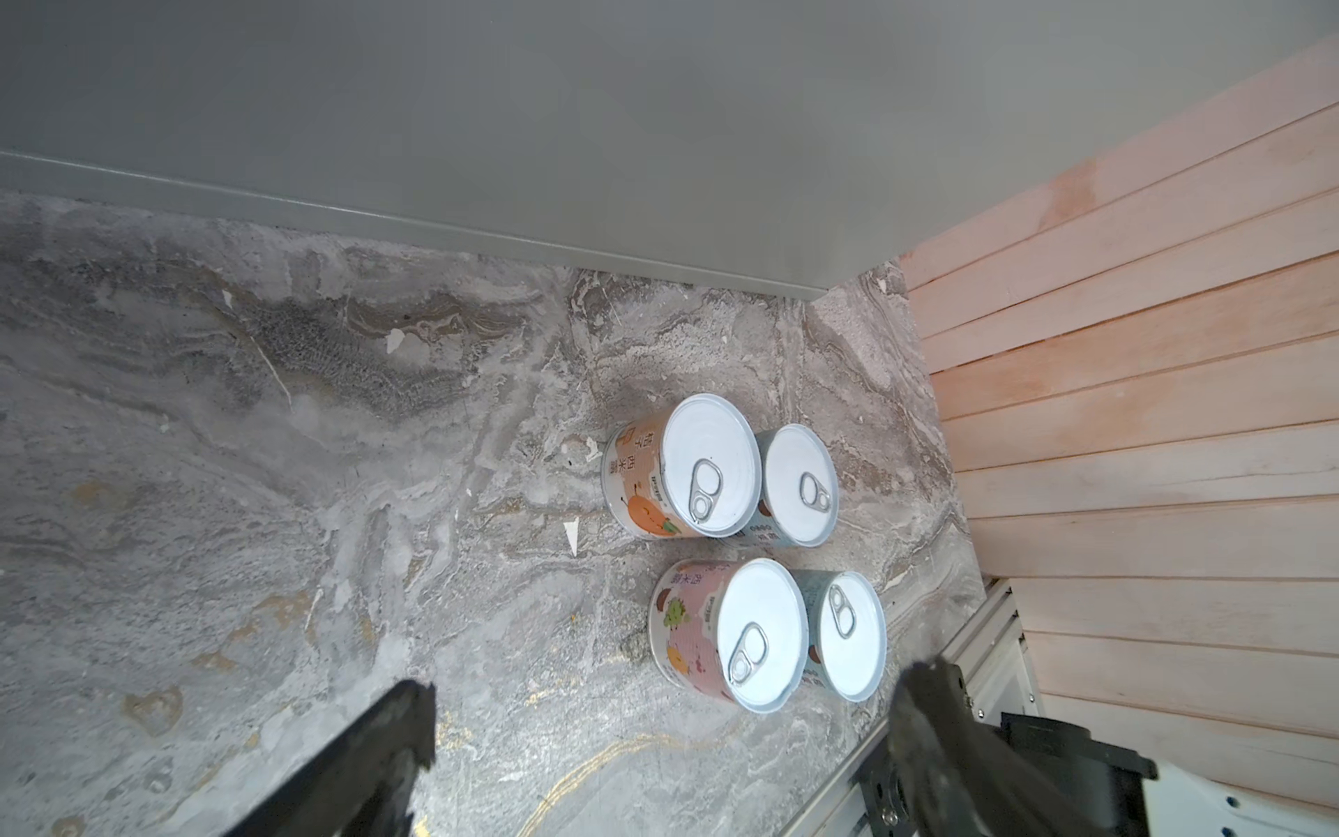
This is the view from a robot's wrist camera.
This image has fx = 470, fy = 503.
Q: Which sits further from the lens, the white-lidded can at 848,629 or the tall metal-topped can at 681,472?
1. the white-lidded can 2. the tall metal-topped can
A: 1
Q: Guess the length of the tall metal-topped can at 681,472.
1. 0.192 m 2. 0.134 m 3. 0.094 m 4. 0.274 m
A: 3
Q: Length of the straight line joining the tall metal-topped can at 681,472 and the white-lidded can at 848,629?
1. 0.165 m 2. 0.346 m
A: 1
